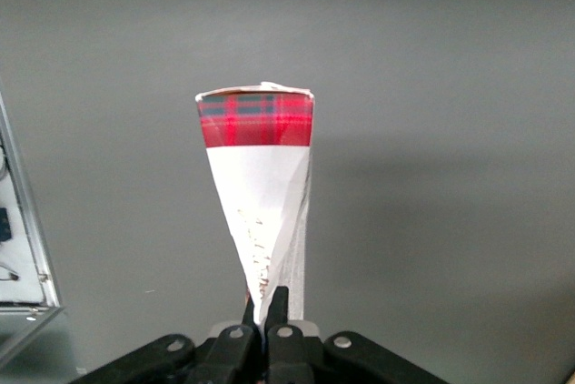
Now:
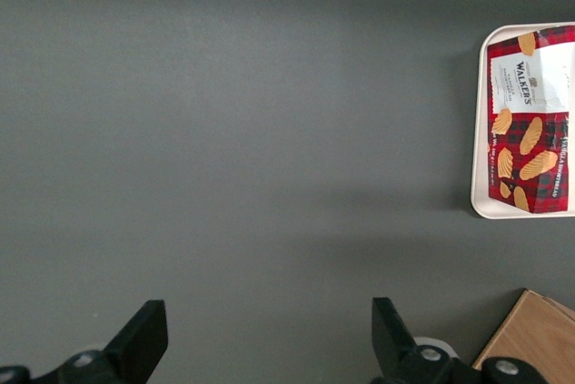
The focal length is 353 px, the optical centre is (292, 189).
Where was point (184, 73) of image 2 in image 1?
[342, 58]
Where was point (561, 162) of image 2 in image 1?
out of view
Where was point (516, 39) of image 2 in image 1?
out of view
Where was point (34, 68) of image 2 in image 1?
[201, 67]
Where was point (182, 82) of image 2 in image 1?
[339, 67]
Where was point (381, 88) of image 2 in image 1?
[536, 54]
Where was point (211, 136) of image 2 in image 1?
[366, 115]
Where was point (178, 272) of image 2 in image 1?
[333, 246]
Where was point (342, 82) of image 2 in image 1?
[496, 52]
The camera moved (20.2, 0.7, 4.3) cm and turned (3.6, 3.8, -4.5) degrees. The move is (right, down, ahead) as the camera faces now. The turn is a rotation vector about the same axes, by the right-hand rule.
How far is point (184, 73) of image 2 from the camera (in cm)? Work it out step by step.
In image 1: (342, 58)
Lens distortion: small
Corrected for the turn = (342, 58) rotated by (-3.6, -3.8, 4.5) degrees = (326, 87)
Shift in x = 326 - 184 = 142 px
Pixels from centre = 326 - 292 = 34 px
Depth = (focal length * move right - pixels from centre * move ahead) / shift = (353 * 20.2 - 34 * 4.3) / 142 = (7130.6 - 146.2) / 142 = 6984.4 / 142 = 49.2 cm
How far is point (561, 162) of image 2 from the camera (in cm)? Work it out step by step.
In image 1: out of view, so can't triangulate
Depth ~ 39.8 cm
